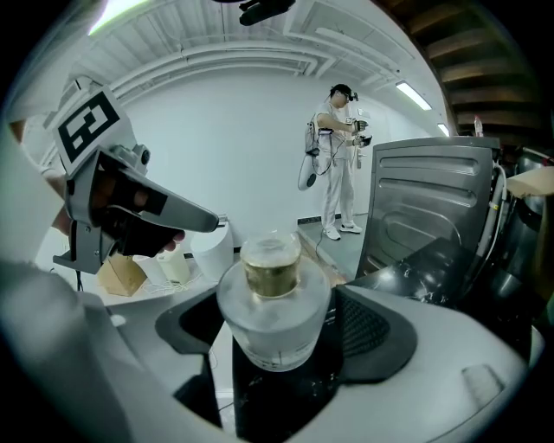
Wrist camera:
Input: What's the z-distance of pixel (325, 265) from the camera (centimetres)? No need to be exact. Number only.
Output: 115
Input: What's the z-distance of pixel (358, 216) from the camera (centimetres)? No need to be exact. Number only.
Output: 208
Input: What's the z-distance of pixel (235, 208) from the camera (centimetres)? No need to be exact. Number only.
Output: 168
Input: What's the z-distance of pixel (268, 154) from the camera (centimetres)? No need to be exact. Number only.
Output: 157
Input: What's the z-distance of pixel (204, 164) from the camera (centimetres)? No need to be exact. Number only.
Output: 144
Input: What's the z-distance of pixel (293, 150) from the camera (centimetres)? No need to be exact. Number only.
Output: 162
